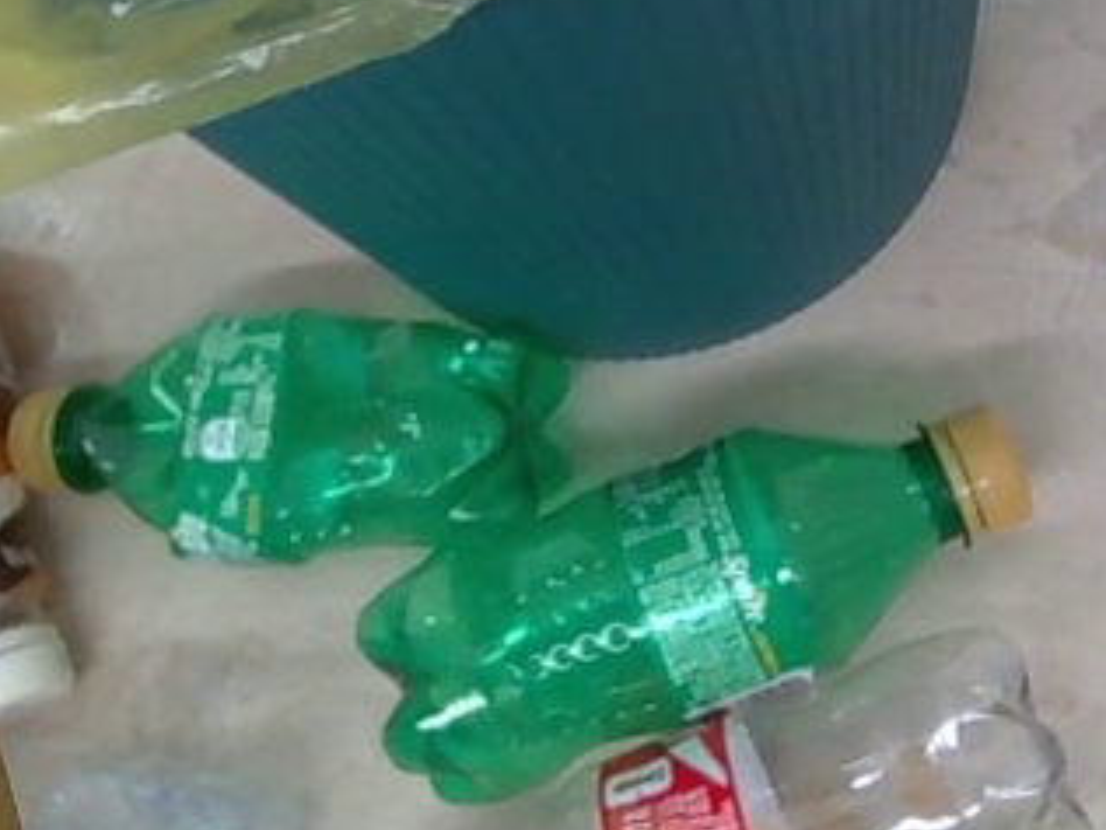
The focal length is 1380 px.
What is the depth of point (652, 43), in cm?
22.0
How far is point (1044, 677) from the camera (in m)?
0.34
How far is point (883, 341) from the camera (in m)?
0.38
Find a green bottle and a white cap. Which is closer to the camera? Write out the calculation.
Green bottle: pixel (708, 579), depth ≈ 30.4 cm
White cap: pixel (1, 677), depth ≈ 36.5 cm
Comparison: 30.4 < 36.5
Closer: green bottle
